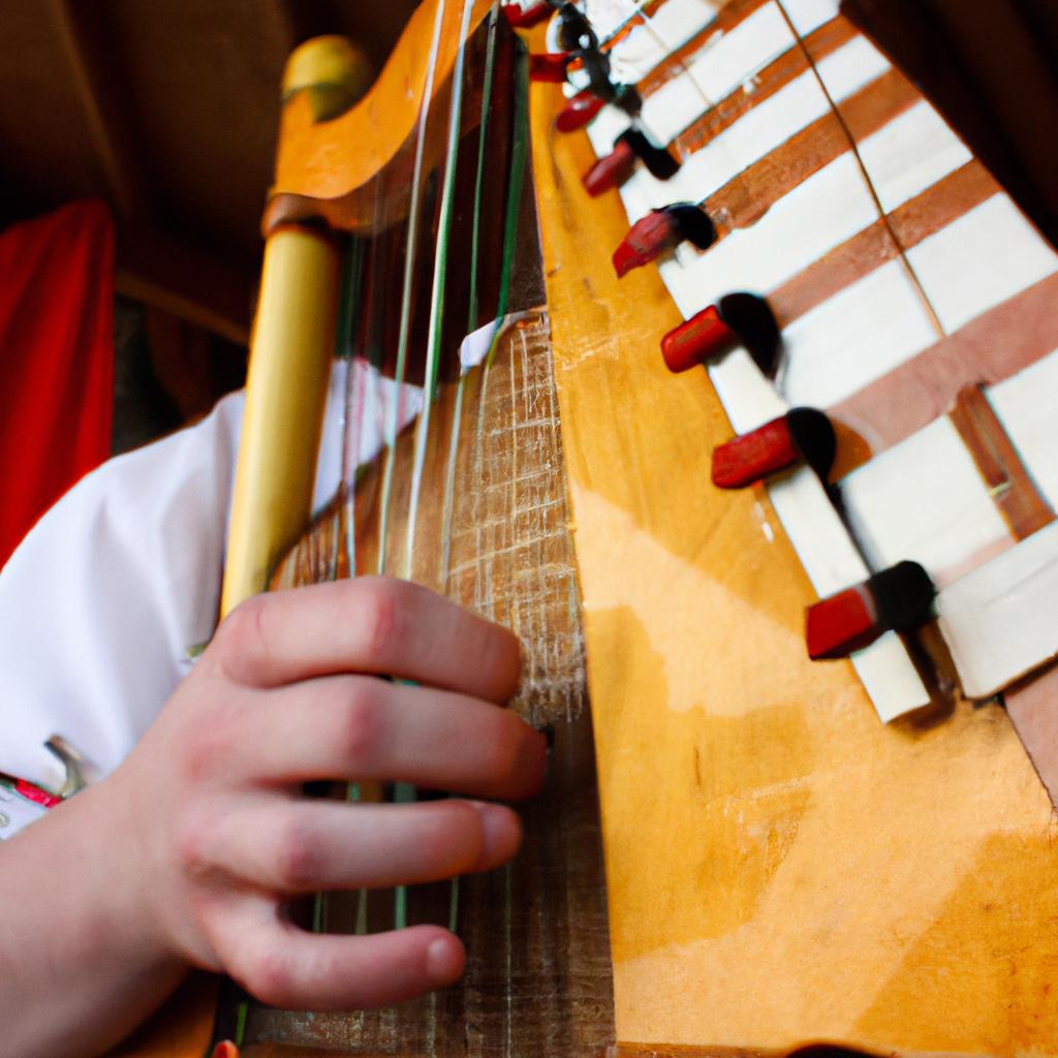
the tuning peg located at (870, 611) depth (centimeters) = 32
